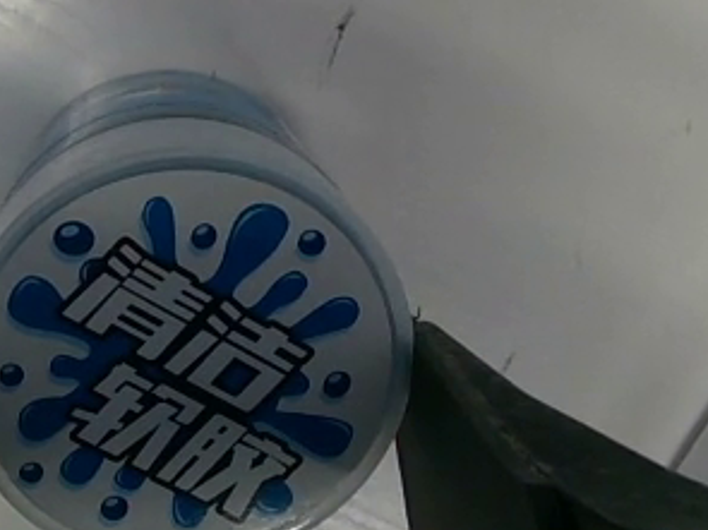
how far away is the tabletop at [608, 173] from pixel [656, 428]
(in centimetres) About 6.6 cm, straight-line.
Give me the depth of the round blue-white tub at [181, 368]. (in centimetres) Its depth is about 12.8 cm.
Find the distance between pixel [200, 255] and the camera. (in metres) I'd say 0.123 m.
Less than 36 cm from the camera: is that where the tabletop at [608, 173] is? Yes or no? Yes.
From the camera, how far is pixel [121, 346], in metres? The depth is 0.125 m.
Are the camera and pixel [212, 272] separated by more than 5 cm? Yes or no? Yes.
